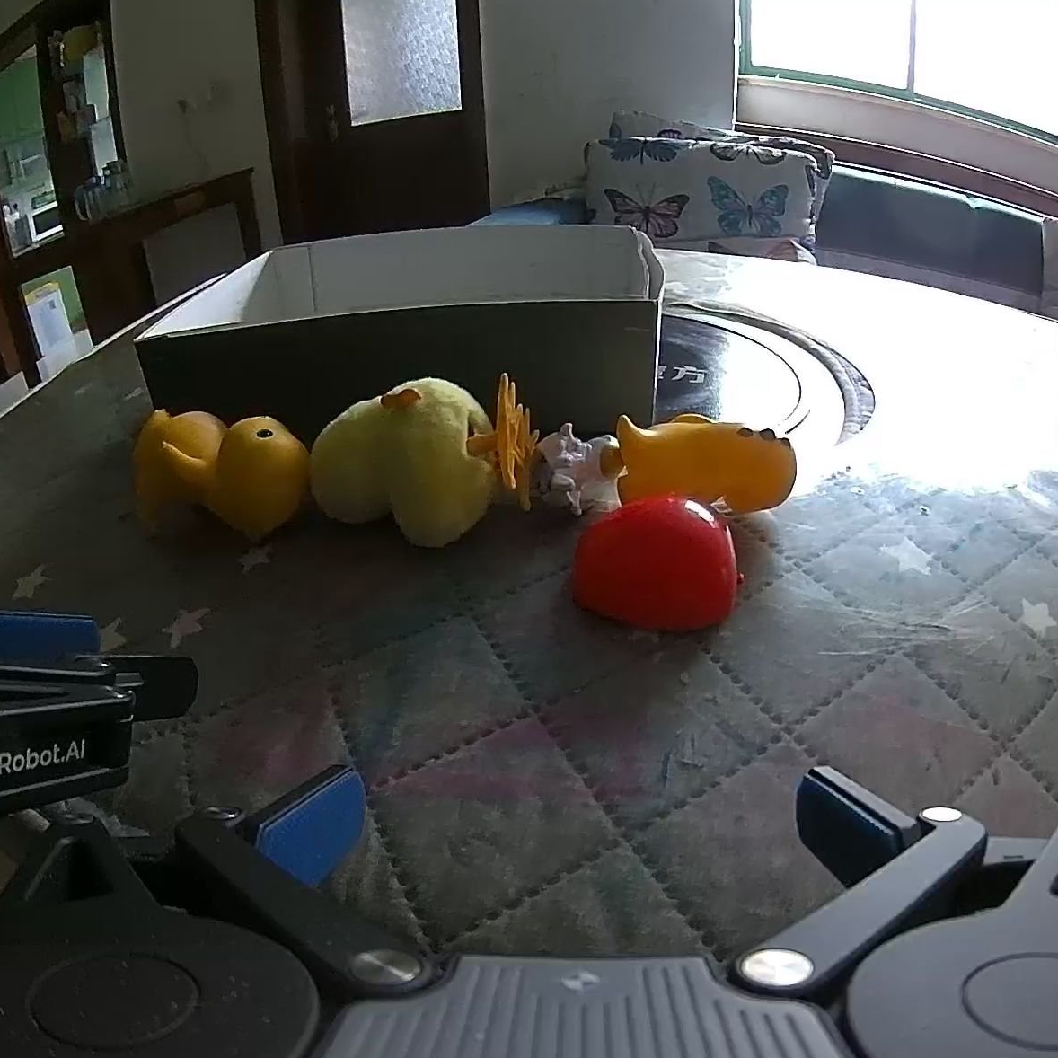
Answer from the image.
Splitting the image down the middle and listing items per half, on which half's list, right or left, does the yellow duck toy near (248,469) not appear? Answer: right
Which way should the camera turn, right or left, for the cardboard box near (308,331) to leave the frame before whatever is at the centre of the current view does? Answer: right
